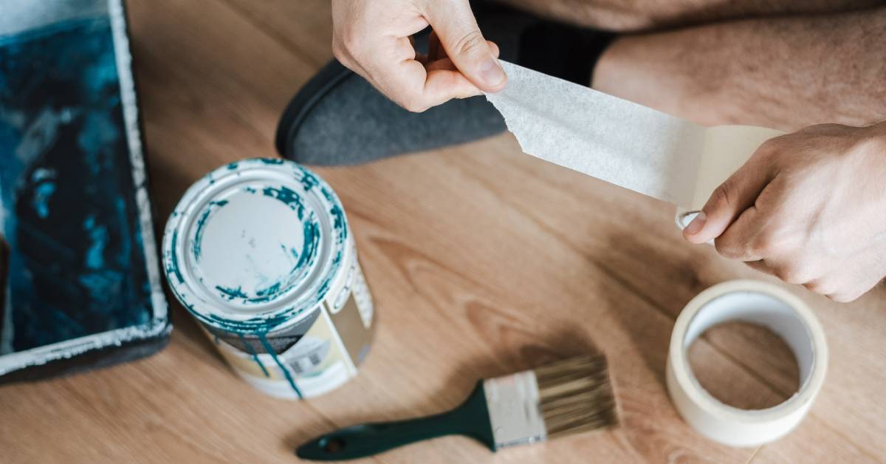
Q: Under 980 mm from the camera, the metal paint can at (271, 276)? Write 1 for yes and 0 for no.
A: 1
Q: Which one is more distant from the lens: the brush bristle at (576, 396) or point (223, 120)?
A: Point (223, 120) is the more distant one.
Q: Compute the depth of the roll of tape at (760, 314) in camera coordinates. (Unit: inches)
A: It's roughly 27.8 in from the lens.
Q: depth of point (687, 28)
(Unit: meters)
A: It's 0.763 m away.
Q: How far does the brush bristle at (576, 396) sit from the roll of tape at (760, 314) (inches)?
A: My estimate is 5.3 in.
